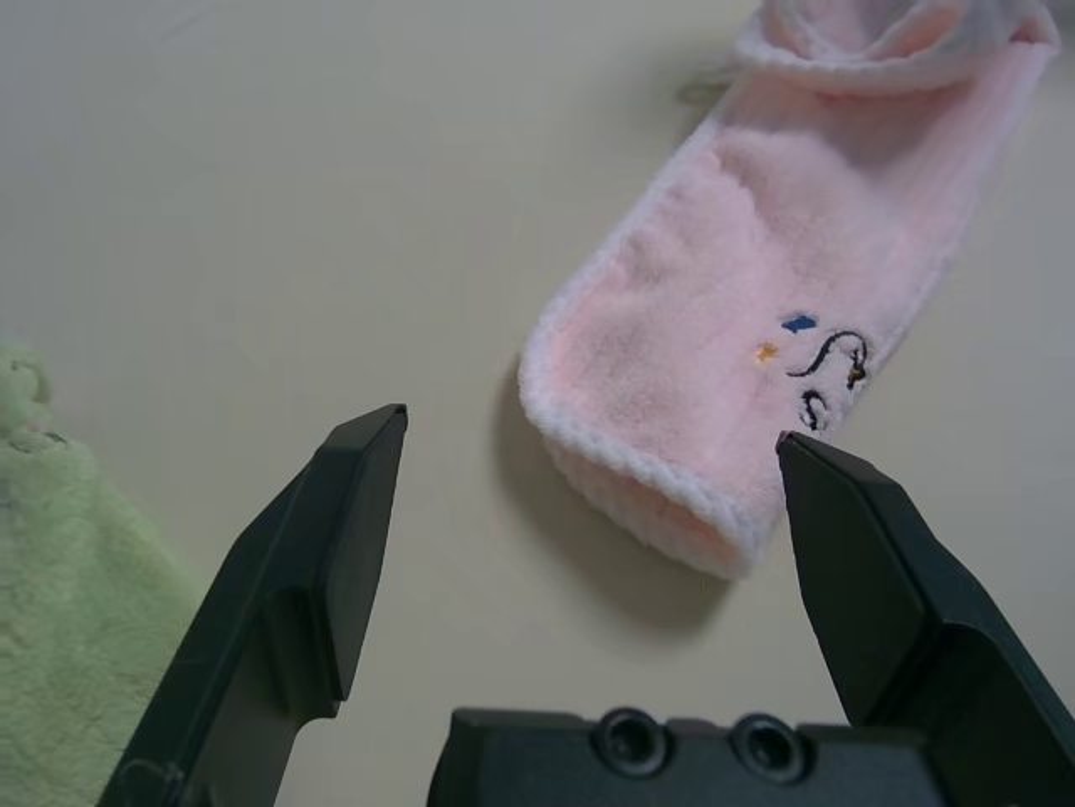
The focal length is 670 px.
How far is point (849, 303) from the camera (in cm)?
23.2
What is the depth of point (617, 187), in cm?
26.8
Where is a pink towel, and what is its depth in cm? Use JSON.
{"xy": [736, 311], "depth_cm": 22.9}
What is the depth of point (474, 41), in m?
0.303
